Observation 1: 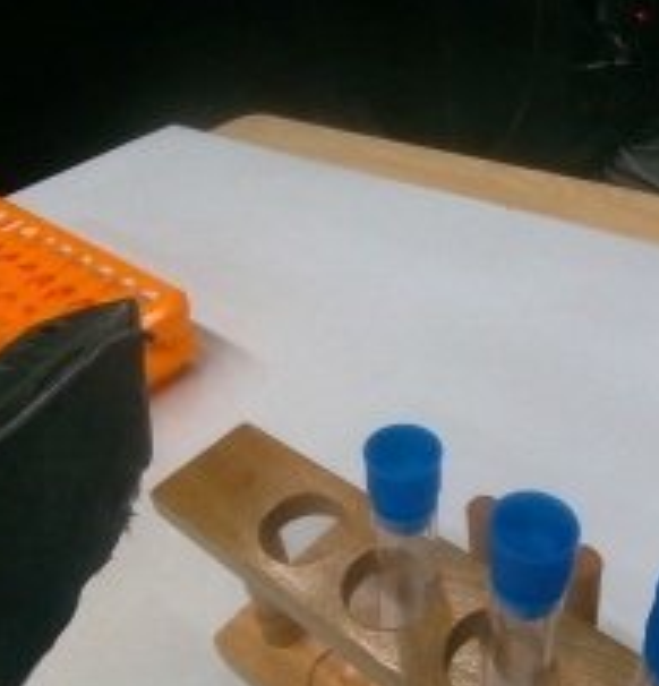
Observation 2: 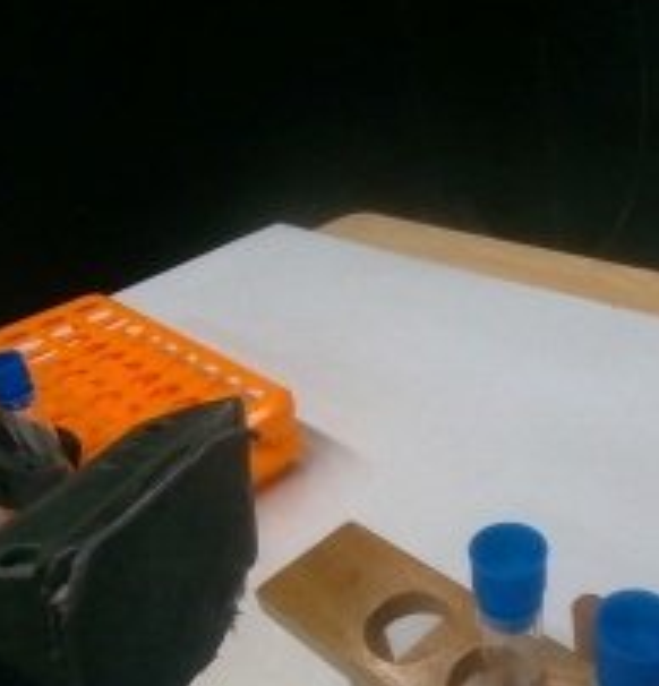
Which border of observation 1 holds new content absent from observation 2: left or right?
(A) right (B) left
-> (A) right
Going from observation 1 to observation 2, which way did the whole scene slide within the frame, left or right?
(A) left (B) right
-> (B) right
